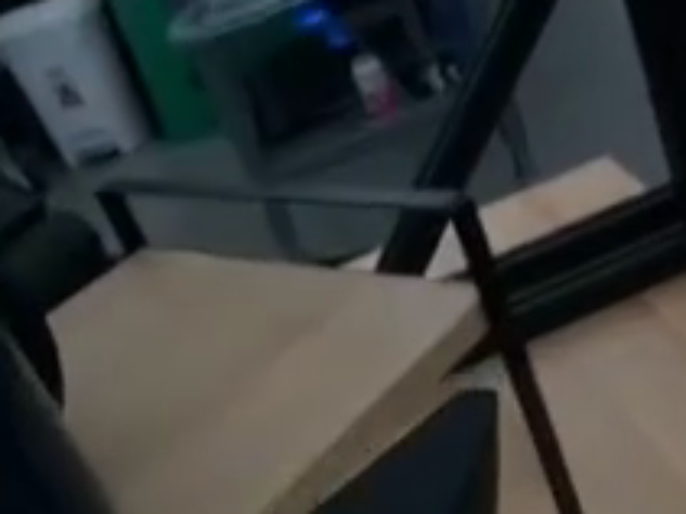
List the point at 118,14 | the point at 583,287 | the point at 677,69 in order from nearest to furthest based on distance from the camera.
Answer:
the point at 677,69, the point at 583,287, the point at 118,14

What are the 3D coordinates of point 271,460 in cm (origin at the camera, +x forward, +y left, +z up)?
(29.5, 1.8, -5.5)

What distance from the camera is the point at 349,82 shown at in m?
2.926

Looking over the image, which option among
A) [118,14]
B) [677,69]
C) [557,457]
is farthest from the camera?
[118,14]

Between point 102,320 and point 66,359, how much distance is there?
0.025 m

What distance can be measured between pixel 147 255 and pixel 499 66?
18.6 centimetres

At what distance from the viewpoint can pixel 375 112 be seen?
9.229ft

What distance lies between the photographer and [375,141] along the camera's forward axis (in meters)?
2.712

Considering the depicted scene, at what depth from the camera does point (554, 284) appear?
0.582 meters

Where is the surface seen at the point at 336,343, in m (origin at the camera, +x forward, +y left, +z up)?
(0.338, 0.001, -0.027)

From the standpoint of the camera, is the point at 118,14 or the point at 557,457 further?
the point at 118,14

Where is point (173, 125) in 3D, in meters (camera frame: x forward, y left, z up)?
(3.892, 0.577, 0.465)

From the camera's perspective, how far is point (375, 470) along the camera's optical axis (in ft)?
0.281

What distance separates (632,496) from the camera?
1.424 feet

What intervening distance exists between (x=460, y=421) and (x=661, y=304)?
48.5 cm

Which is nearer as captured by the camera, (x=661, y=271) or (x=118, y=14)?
(x=661, y=271)

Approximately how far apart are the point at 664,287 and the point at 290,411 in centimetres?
31.7

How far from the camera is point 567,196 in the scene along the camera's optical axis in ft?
2.307

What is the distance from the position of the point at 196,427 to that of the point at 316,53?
2.714m

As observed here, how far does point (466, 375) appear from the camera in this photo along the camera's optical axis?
562 mm

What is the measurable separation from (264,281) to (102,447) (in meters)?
0.092

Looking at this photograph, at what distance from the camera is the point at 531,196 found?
0.725 meters
